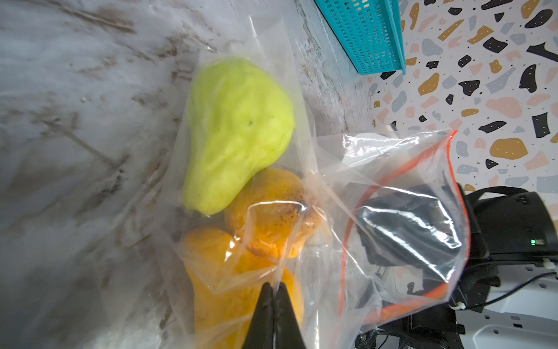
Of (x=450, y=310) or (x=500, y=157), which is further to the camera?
(x=500, y=157)

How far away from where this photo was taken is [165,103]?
0.135 m

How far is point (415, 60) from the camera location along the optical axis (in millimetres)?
609

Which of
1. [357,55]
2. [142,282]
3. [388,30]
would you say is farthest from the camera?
[357,55]

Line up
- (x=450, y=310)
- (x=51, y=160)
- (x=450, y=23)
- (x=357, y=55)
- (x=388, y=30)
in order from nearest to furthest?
(x=51, y=160) → (x=450, y=310) → (x=388, y=30) → (x=357, y=55) → (x=450, y=23)

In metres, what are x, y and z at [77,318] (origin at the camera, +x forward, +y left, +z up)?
(0.094, 0.096, -0.062)

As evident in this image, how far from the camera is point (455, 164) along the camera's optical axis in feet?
1.869

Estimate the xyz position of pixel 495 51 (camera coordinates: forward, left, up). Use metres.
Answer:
(0.511, -0.573, 0.318)

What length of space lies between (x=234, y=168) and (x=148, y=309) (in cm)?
9.4

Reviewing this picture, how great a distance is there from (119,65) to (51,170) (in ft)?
0.217

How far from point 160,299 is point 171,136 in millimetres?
99

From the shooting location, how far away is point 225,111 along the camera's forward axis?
0.113 m

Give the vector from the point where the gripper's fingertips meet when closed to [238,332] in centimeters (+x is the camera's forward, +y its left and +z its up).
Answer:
(0.8, 2.0, -2.4)

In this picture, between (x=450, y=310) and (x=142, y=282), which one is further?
(x=450, y=310)

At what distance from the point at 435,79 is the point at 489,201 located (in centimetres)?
53.3

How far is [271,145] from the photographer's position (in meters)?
0.127

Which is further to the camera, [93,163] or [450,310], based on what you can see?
[450,310]

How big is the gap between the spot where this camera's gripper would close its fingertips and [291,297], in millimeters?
13

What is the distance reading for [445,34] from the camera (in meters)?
0.564

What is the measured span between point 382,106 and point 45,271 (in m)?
0.800

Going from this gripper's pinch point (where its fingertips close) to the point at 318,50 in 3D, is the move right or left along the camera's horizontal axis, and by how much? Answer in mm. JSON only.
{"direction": "right", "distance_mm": 76}

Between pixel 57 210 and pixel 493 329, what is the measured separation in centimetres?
50.6

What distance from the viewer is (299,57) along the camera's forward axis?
11.37 inches

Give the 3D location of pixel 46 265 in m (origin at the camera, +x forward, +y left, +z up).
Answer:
(0.088, 0.104, -0.035)

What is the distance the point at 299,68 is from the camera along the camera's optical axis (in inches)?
11.26

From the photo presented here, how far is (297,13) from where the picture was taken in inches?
11.69

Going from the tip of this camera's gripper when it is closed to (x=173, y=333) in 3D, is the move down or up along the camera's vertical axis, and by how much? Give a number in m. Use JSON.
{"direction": "down", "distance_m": 0.042}
